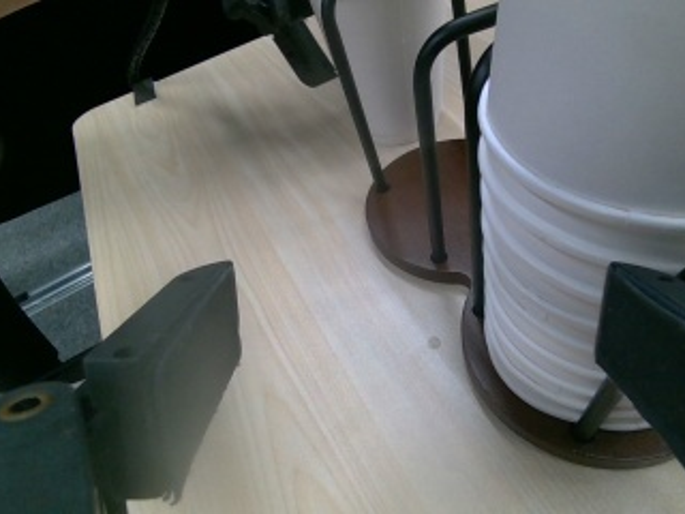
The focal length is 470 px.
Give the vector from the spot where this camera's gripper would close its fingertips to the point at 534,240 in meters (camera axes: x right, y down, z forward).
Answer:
(0.031, -0.012, 0.001)

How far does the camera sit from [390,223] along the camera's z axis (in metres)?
0.26

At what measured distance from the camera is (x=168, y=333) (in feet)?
0.24

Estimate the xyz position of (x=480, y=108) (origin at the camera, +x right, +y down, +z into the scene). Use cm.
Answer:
(3.7, -3.9, 12.0)

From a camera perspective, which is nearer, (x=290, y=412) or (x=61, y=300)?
(x=290, y=412)

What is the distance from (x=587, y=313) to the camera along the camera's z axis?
0.12m

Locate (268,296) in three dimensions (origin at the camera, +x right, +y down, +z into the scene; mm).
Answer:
(-40, 22, 259)

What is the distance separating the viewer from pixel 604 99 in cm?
7.8

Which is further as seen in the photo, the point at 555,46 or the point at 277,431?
the point at 277,431

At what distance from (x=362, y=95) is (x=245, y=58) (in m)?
0.23

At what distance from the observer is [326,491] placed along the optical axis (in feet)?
0.61

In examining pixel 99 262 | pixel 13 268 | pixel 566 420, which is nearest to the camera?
pixel 566 420

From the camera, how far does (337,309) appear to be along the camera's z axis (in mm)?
241

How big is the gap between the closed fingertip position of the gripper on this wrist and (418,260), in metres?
0.13

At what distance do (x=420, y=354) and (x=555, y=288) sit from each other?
0.10 metres

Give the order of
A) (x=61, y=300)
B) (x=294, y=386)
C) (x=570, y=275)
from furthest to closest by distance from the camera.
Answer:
(x=61, y=300), (x=294, y=386), (x=570, y=275)

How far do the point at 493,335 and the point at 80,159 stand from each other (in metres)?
0.38

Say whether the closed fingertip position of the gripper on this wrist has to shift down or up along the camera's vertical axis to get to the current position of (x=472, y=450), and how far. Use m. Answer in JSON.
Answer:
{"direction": "down", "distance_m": 0.068}

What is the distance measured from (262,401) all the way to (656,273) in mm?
179

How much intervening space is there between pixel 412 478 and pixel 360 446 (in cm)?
2.5

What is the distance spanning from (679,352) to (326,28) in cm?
19.0

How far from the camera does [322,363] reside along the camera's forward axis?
223 mm

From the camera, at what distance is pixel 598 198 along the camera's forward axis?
0.09 m

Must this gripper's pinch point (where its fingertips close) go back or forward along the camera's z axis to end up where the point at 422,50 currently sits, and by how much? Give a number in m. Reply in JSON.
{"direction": "forward", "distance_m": 0.040}

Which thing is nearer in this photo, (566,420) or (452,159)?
(566,420)

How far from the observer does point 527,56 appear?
89 mm

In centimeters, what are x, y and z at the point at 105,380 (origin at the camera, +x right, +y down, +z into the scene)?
(-3.3, 1.7, 6.7)
